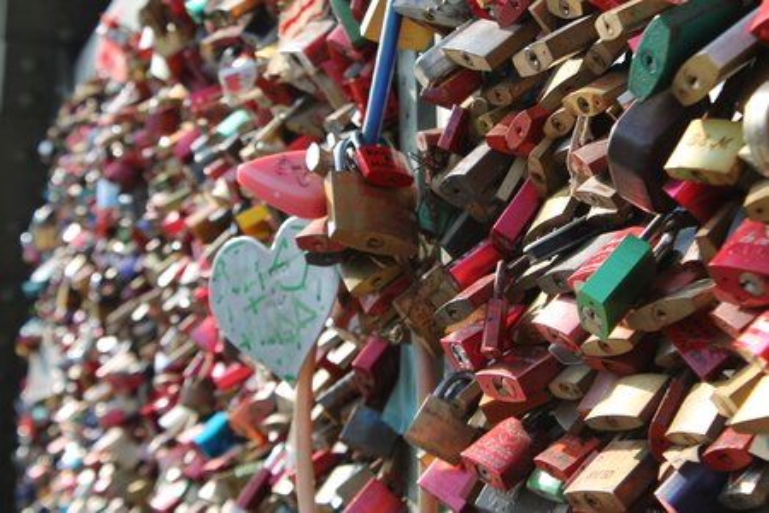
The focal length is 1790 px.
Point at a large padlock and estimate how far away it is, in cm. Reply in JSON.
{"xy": [369, 212], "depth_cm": 92.6}
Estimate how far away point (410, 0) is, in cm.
92.0
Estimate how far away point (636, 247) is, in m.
0.75
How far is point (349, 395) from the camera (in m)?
1.10
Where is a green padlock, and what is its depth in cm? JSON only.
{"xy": [624, 276], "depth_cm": 74.5}
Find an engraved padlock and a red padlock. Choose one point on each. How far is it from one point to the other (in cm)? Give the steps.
Engraved padlock: pixel (445, 421), depth ≈ 91.0 cm
Red padlock: pixel (518, 373), depth ≈ 82.7 cm
Offset across the image ≈ 4.3 cm
Depth offset = 91.0 - 82.7 = 8.3 cm
Straight-line distance = √(offset across the image² + depth offset²) = √(4.3² + 8.3²) = 9.3 cm
